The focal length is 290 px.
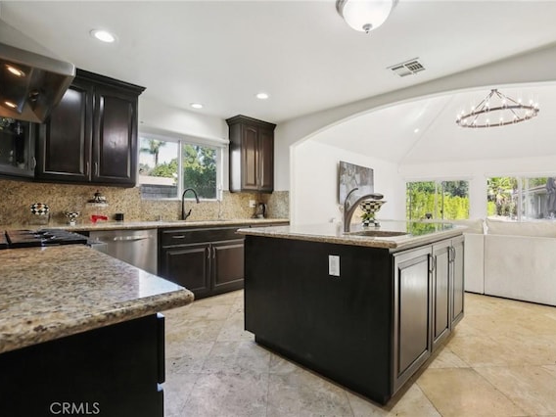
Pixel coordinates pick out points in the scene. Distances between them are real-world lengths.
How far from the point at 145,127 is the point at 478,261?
4507 millimetres

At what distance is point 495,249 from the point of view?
3465mm

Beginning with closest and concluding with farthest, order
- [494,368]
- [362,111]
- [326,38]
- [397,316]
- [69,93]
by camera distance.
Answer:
[397,316]
[494,368]
[326,38]
[69,93]
[362,111]

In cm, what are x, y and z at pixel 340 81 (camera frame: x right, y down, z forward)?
(68, -139, 318)

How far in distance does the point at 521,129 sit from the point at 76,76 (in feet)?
27.2

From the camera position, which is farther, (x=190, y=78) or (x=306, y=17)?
(x=190, y=78)

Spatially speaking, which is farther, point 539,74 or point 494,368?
point 539,74

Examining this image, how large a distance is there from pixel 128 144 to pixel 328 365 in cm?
301

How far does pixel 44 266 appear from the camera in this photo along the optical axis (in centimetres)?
98

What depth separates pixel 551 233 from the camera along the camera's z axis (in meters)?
3.27

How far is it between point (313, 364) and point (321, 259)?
2.36ft

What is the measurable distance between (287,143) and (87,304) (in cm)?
429

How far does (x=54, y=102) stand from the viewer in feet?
5.87

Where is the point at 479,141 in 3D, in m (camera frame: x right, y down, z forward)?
(4.98, -1.66, 7.07)

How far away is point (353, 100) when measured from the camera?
376 cm

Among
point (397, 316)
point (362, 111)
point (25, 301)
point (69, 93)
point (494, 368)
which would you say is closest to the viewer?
point (25, 301)

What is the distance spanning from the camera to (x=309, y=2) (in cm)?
195

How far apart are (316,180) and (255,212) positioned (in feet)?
3.98

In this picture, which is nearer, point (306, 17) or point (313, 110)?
point (306, 17)

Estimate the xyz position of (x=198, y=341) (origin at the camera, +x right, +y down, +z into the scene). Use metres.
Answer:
(-0.67, 1.11, 2.49)

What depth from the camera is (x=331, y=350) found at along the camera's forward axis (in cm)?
185

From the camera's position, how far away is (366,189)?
6521 mm

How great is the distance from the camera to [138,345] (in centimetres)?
67
